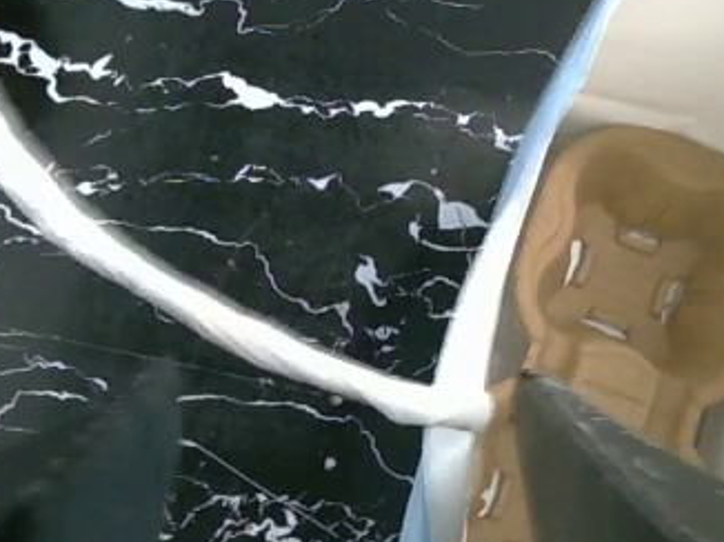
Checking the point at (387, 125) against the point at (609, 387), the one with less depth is the point at (609, 387).
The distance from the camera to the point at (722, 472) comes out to 36.1 cm.
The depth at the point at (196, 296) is 38.0 cm.
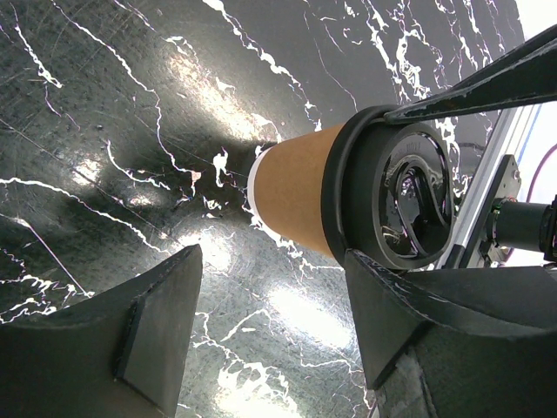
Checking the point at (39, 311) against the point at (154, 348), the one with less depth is the point at (154, 348).
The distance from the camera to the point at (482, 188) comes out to 45.3 cm.
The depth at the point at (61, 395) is 5.7 cm.
